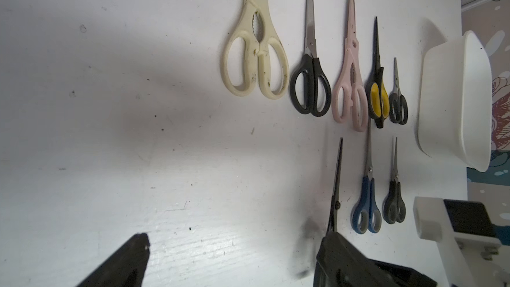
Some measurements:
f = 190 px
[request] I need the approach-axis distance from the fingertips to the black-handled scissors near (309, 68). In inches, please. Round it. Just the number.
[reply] 8
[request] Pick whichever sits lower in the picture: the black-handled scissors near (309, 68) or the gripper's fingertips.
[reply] the gripper's fingertips
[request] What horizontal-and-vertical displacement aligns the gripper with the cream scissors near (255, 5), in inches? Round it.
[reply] right by 1 / up by 4
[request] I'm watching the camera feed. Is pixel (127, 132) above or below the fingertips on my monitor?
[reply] above
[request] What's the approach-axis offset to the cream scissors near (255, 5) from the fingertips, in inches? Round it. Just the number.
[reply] 7
